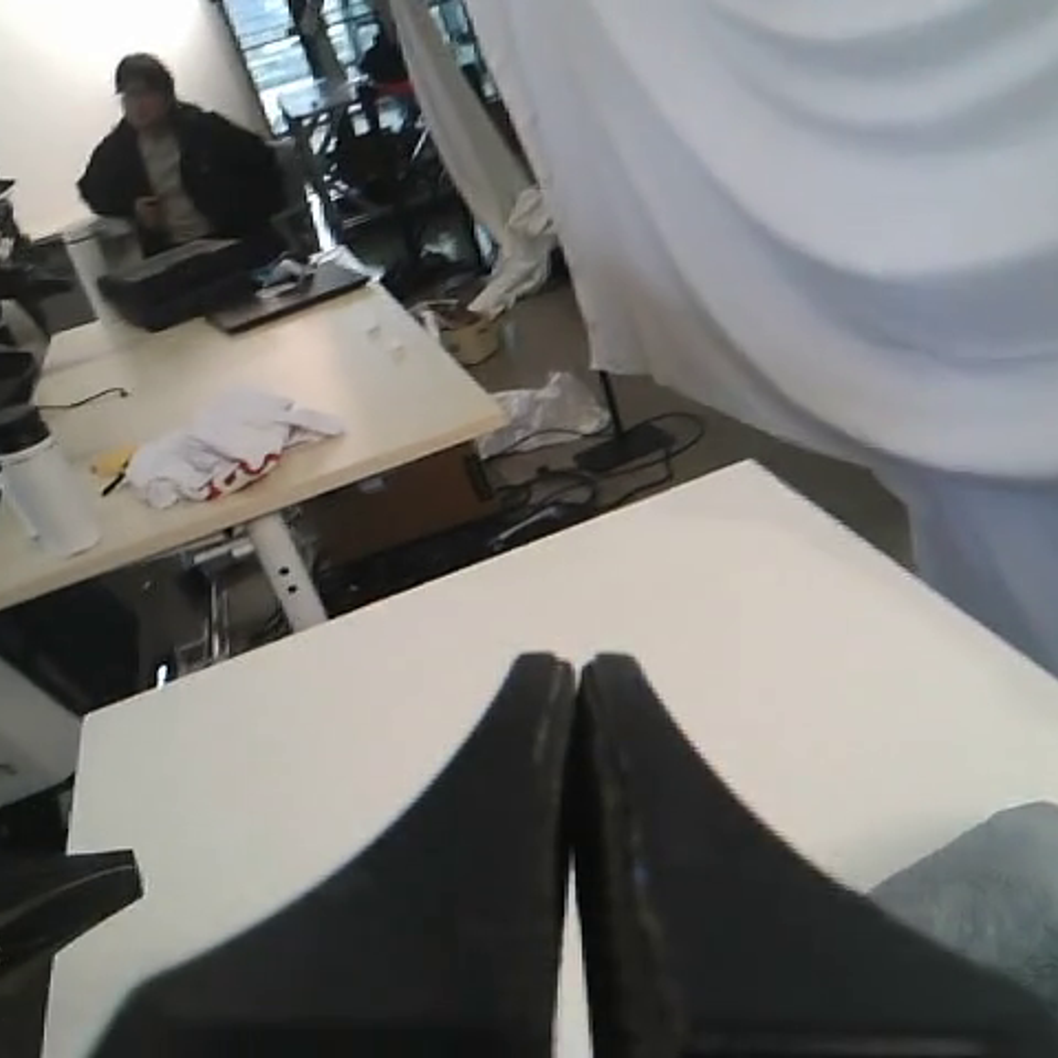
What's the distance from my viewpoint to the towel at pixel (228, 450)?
Roughly 144 cm.

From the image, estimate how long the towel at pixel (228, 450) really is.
Roughly 26 cm.

